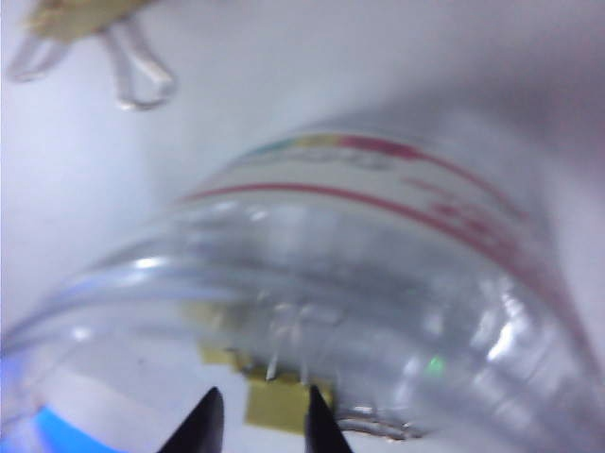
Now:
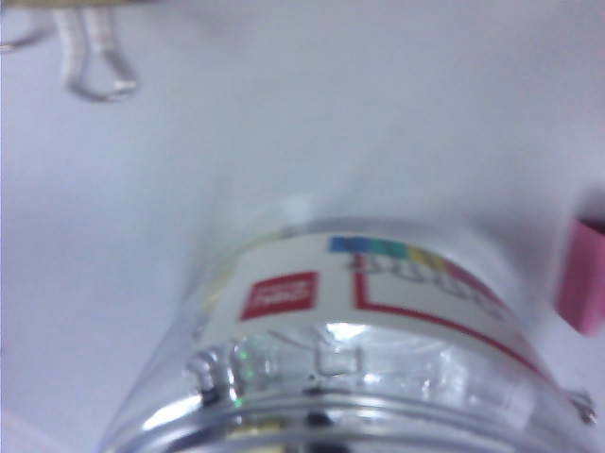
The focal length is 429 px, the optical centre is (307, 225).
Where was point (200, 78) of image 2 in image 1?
[226, 55]
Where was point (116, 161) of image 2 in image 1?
[181, 164]
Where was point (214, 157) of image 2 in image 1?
[261, 132]
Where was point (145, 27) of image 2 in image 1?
[165, 24]
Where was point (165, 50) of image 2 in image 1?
[188, 39]
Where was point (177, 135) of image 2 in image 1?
[223, 121]
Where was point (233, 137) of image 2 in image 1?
[273, 105]
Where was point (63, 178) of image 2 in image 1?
[146, 193]
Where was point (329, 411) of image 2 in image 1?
moved
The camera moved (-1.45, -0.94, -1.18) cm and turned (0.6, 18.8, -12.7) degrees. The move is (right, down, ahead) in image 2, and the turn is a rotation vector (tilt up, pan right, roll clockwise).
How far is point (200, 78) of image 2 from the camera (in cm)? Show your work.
Same point in image 1: (226, 55)
Lens distortion: small
Corrected for the turn = (226, 55) rotated by (-0.6, -18.8, 12.7) degrees = (113, 10)
Shift in x = 113 - 200 = -87 px
Pixels from centre = 113 - 307 = -194 px
Depth = (focal length × move right - pixels from centre × move ahead) / shift = (429 × (-1.45) - (-194) × (-1.18)) / (-87) = (-622.05 - 228.92) / (-87) = -850.97 / (-87) = 9.8 cm
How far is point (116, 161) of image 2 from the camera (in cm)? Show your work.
Same point in image 1: (181, 164)
Lens distortion: small
Corrected for the turn = (181, 164) rotated by (-0.6, -18.8, 12.7) degrees = (27, 111)
Shift in x = 27 - 116 = -89 px
Pixels from centre = 27 - 307 = -280 px
Depth = (focal length × move right - pixels from centre × move ahead) / shift = (429 × (-1.45) - (-280) × (-1.18)) / (-89) = (-622.05 - 330.4) / (-89) = -952.45 / (-89) = 10.7 cm
